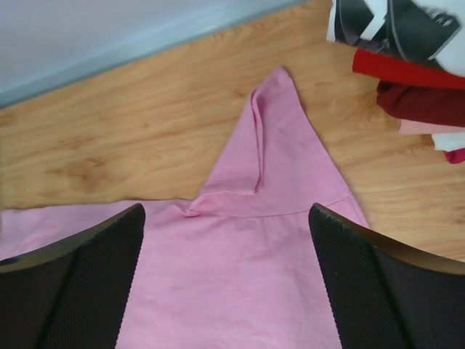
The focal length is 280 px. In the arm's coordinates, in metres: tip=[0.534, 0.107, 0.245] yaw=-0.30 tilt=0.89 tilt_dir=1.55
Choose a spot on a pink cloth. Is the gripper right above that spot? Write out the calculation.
Pink cloth: at (228, 276)
Where the gripper would land: (284, 186)
Offset right in the image ≈ -0.077 m
Offset up in the image ≈ -0.127 m
Image right, in the arm's axes = (cos(yaw), sin(yaw)) = (cos(-0.30), sin(-0.30)) = (0.955, -0.296)
Image up, in the arm's axes = (-sin(yaw), cos(yaw)) = (0.296, 0.955)
Move = offset right · image right + offset up · image up = -0.077 · (0.955, -0.296) + (-0.127) · (0.296, 0.955) = (-0.111, -0.098) m
Target = tip + move = (0.534, 0.107) + (-0.111, -0.098) = (0.423, 0.009) m
Distance to move = √((-0.111)² + (-0.098)²) = 0.148 m
Lined up (within 0.02 m)? 0.148 ≥ 0.02, so no
